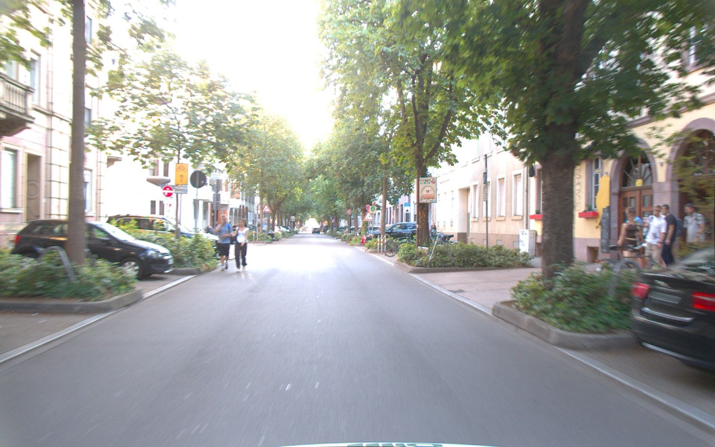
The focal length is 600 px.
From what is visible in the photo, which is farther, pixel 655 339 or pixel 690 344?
pixel 655 339

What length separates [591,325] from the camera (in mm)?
7958

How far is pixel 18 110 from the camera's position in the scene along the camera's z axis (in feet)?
58.6

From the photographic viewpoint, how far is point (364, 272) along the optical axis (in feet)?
66.0

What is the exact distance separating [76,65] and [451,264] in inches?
504

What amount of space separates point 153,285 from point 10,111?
7.08 meters

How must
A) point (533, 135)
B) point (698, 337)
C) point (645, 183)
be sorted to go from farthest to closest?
point (645, 183)
point (533, 135)
point (698, 337)

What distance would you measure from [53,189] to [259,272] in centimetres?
933

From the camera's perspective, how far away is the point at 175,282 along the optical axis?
15699 millimetres

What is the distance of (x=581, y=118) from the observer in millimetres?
9770

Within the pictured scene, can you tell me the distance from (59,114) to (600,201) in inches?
796

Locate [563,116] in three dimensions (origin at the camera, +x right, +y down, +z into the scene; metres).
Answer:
(2.83, -1.40, 8.51)

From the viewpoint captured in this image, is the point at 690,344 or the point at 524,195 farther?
the point at 524,195

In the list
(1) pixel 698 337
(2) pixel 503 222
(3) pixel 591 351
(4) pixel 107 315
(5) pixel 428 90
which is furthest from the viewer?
(2) pixel 503 222

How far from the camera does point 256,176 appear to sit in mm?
51946

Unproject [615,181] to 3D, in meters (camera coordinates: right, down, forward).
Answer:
(8.30, -1.20, 19.82)

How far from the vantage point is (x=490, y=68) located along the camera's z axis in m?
9.58

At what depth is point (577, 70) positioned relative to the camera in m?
9.84

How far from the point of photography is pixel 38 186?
22.2 m

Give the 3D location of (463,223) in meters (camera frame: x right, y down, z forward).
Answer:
(6.77, 0.25, 40.79)

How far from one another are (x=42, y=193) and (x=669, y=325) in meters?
22.1

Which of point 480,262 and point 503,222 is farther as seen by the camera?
point 503,222

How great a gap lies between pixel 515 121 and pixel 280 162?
40.7 meters
